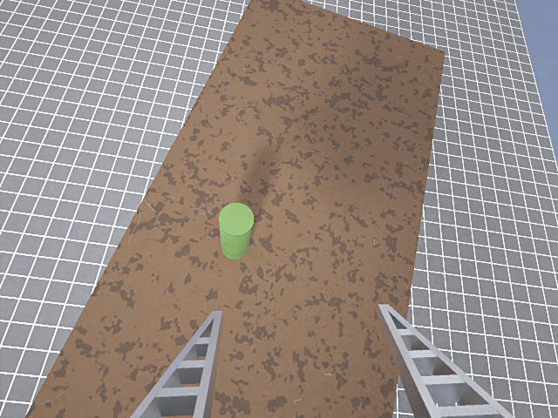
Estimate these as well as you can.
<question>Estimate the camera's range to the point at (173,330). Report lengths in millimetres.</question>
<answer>about 250 millimetres</answer>
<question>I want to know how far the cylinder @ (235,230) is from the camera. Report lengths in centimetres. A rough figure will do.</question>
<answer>about 21 centimetres</answer>
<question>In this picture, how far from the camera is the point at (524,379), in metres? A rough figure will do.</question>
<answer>about 0.27 metres</answer>
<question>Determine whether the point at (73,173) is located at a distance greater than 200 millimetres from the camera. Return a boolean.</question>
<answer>true</answer>
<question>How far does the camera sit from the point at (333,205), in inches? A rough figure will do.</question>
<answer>about 12 inches</answer>
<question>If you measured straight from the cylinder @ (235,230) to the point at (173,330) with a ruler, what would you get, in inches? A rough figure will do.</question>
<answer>about 4 inches</answer>
